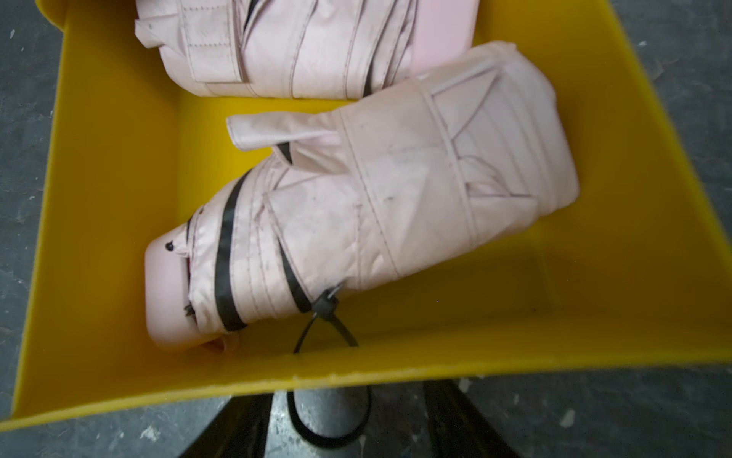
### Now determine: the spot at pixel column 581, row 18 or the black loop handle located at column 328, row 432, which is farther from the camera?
the black loop handle located at column 328, row 432

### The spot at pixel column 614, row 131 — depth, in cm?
6.6 centimetres

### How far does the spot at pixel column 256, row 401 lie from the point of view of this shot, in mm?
75 millimetres

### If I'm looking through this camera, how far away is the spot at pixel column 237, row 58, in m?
0.114 metres

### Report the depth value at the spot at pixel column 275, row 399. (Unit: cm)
11.8 centimetres

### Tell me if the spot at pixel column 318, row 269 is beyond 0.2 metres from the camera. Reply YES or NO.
NO

